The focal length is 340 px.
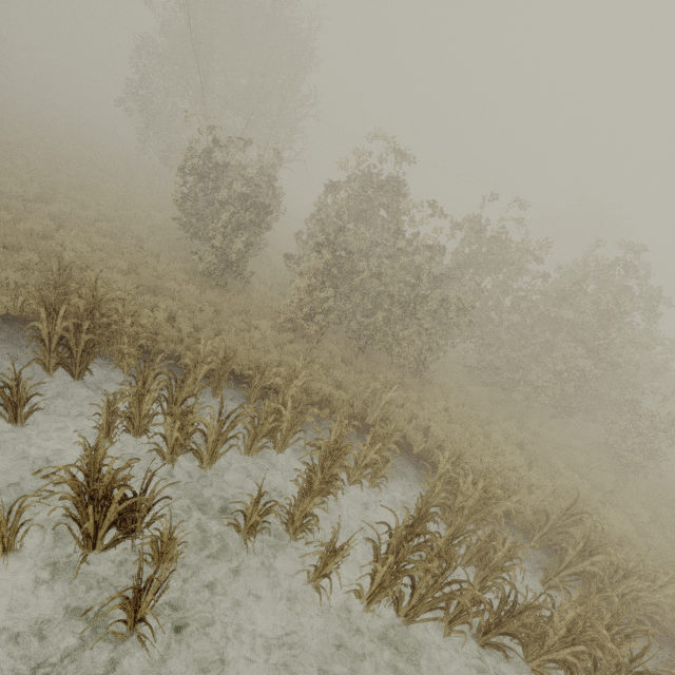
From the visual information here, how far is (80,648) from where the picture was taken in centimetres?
392

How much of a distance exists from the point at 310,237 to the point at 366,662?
12.7 meters

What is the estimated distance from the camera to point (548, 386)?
12656mm

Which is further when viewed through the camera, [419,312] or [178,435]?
[419,312]

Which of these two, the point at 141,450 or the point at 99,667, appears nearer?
the point at 99,667

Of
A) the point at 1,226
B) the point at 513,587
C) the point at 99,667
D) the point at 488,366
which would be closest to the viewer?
the point at 99,667

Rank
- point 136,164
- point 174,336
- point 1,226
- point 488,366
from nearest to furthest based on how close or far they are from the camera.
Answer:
point 174,336, point 1,226, point 488,366, point 136,164

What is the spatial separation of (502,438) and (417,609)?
6988 millimetres

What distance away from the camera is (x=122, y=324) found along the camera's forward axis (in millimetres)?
6762

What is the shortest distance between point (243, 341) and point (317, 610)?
6.84 m

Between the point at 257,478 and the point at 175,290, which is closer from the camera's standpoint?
the point at 257,478

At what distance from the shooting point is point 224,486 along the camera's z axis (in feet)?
20.3

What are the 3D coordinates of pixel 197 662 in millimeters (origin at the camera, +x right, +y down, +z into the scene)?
(-1739, 4048, 4199)

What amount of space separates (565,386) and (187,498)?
13.3 metres

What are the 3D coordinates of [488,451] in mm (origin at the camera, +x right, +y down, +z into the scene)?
(4302, 3253, 9594)

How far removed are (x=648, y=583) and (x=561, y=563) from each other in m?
1.28

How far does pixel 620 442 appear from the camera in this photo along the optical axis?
12.1m

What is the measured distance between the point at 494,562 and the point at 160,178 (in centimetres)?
2852

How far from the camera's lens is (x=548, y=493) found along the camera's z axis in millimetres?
9273

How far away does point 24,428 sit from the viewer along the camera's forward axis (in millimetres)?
5664

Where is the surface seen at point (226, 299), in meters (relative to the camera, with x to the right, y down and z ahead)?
(-3.93, -1.36, 11.92)

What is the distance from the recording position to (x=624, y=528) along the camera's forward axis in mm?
8625
